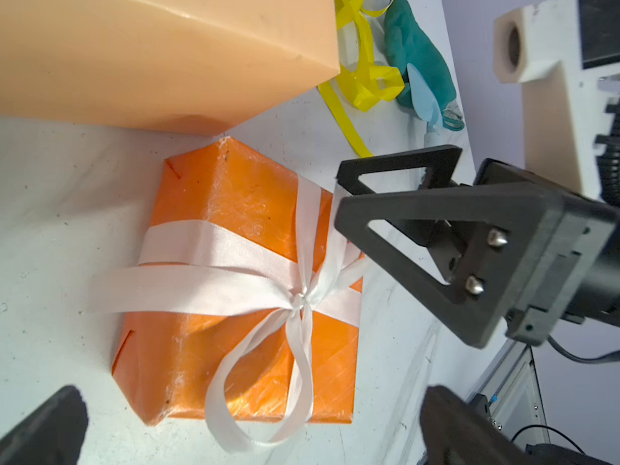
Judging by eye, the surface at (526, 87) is 18.2 cm from the camera.
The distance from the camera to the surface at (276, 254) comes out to 19.1 cm.
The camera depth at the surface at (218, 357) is 16.2 cm.
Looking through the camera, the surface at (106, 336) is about 19.6 cm away.
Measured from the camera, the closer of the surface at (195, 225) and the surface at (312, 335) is the surface at (195, 225).
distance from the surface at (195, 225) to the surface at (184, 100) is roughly 6.5 cm
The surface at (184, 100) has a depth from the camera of 17.3 cm.
